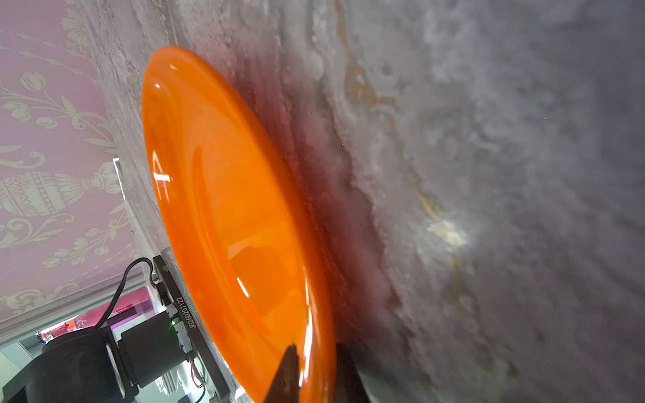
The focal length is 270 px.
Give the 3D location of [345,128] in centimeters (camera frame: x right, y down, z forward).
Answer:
(0.6, -1.7, 6.7)

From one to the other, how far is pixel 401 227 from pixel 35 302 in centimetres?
75.3

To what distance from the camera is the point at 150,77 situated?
0.11 meters

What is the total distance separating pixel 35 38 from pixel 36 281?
408mm

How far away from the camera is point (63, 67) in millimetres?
359

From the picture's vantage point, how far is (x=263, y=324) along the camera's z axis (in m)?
0.14

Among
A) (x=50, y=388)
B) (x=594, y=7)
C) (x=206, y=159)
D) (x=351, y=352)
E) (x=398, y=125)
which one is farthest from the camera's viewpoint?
(x=50, y=388)

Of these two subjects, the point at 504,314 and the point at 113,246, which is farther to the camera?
the point at 113,246

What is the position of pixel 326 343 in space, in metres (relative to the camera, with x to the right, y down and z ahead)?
(0.001, 0.035, 0.070)

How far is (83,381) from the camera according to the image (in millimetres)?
240

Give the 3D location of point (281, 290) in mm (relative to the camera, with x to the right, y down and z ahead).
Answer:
(-17, 35, 112)

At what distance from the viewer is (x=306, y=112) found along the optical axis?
76mm

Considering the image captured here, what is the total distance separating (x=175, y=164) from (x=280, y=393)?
0.13 meters

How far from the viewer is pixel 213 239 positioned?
6.12 inches

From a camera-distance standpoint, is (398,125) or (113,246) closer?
(398,125)

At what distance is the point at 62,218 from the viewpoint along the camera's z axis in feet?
1.51

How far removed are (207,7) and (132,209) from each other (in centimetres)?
45.6

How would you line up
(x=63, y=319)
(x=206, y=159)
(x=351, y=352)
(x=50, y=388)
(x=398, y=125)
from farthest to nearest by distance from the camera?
(x=63, y=319) > (x=50, y=388) > (x=206, y=159) > (x=351, y=352) > (x=398, y=125)

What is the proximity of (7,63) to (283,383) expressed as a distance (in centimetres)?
49.8

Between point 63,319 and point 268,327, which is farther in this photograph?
point 63,319

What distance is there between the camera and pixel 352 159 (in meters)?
0.07

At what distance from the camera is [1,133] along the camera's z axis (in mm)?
352

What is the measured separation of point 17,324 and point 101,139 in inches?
15.16
